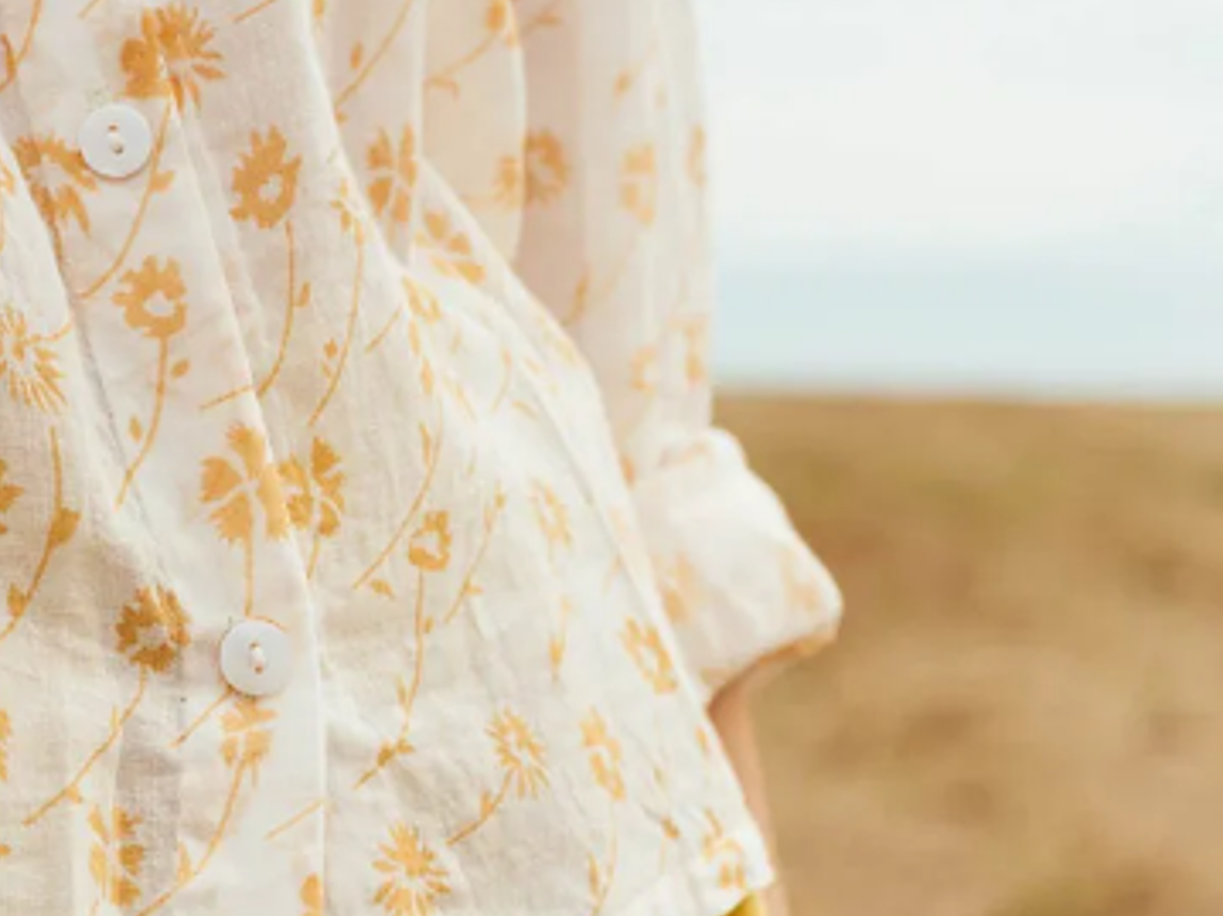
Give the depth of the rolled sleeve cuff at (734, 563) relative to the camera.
26.2 inches
